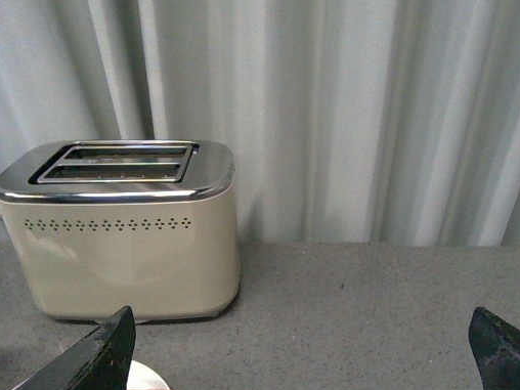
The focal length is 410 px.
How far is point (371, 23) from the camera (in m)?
0.491
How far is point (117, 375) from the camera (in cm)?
8.8
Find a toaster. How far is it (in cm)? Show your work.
Pixel: (118, 223)
Opposite edges: (10, 236), (235, 225)
Apparent span = √((235 − 10)² + (236 − 225)²) = 225 px
Actual span ≈ 23.7 cm
Depth = focal length × actual span / apparent span = 410 × 23.7 / 225 = 43.2 cm
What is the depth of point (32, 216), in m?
0.406
